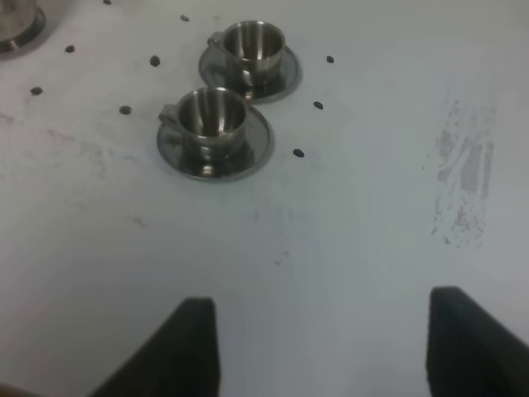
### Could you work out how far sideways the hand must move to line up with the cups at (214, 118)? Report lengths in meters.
0.071 meters left

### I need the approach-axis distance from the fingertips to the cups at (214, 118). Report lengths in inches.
Approx. 13.9 inches

